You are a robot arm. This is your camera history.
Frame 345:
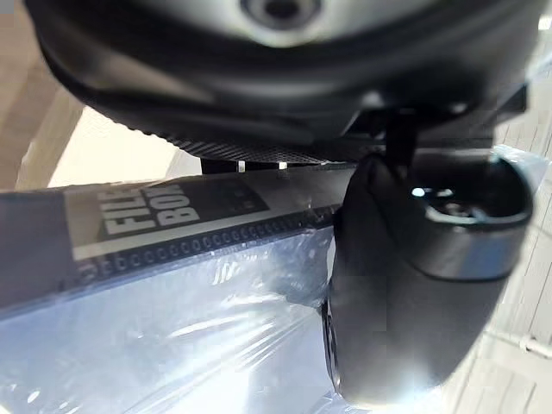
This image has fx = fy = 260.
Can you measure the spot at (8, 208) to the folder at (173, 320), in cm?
4.1 centimeters
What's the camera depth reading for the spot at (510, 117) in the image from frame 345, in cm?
4.6 centimeters
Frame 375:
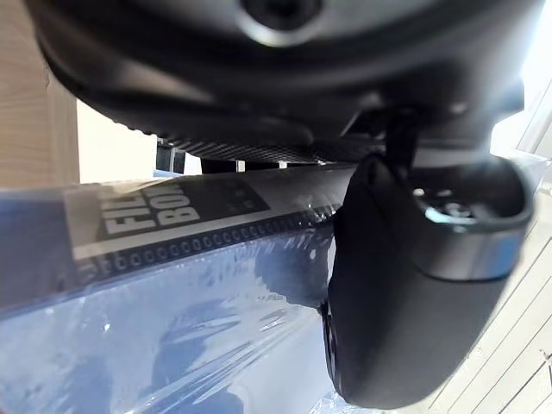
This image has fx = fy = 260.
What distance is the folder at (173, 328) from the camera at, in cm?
5.7 centimeters
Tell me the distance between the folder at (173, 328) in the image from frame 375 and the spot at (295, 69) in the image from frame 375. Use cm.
5.7 centimeters
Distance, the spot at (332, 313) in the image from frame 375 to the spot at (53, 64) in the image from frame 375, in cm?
8.2 centimeters
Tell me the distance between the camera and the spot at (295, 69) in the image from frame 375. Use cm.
4.1 centimeters
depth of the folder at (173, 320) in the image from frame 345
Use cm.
5.6 centimeters
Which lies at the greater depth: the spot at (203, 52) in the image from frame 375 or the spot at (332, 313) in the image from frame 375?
the spot at (332, 313) in the image from frame 375
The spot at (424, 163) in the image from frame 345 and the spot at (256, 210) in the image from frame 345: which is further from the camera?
the spot at (256, 210) in the image from frame 345
